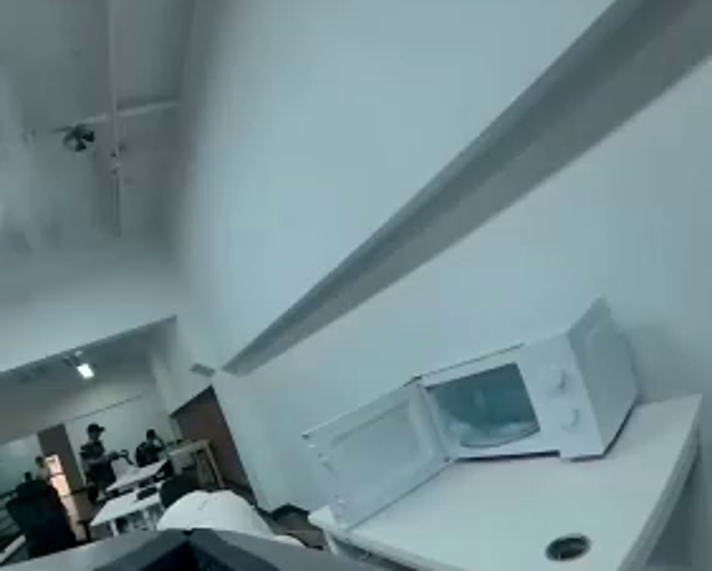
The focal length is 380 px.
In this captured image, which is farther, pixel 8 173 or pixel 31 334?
pixel 31 334

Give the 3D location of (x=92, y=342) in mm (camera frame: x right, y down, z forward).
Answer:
(-2369, 481, 2881)

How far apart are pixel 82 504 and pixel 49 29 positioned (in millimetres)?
4435

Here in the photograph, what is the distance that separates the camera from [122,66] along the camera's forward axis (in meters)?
1.92

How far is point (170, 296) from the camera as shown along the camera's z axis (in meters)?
3.46

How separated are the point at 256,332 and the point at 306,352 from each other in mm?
396

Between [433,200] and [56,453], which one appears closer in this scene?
[433,200]

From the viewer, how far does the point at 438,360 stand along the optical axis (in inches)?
61.38

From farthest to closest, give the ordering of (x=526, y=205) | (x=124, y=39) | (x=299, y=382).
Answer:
(x=299, y=382)
(x=124, y=39)
(x=526, y=205)

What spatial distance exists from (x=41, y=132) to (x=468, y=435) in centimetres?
295.4

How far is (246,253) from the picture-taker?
2.29m

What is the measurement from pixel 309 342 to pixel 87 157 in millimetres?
2195

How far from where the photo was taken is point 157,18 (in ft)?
5.89

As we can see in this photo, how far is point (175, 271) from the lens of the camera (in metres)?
3.59

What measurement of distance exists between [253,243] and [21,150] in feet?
6.02

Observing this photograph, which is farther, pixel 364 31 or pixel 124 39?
pixel 124 39

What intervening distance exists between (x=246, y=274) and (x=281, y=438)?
1485 millimetres

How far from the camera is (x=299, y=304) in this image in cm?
205.8

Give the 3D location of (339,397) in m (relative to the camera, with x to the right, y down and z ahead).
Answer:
(-0.072, 0.632, 2.163)

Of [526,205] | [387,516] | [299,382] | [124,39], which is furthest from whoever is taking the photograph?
[299,382]

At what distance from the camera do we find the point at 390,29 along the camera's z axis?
44.46 inches

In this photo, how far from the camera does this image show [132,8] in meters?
1.64

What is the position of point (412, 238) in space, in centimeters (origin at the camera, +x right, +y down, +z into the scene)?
(21.4, -17.4, 152.5)
